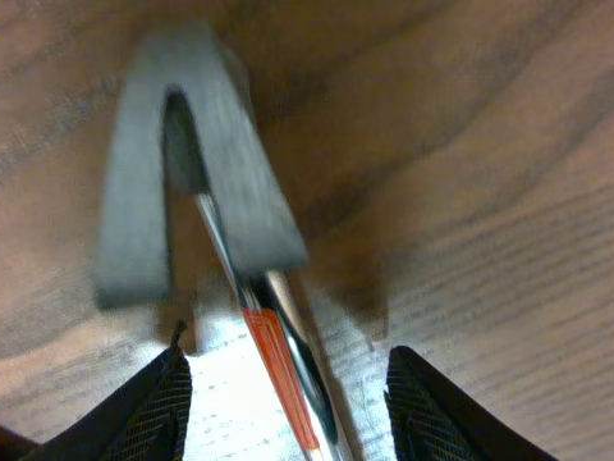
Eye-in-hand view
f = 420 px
Depth to point x=74, y=40, please. In cm, please. Digits only. Answer: 8.3
Can you tell how far the orange-and-black shaft at x=270, y=352 is from the camera in cm? Digits only. Answer: 9.6
Of the two, point x=138, y=56 and point x=605, y=288, which is closest to the camera? Answer: point x=138, y=56
How far does point x=156, y=132 lie from the point of view of this shot in cm? Digits only. Answer: 8.7
Point x=124, y=360: less than 4.8 cm from camera? Answer yes or no. Answer: no
Give me the depth of point x=586, y=146. In cm, please. Digits only. Answer: 9.6
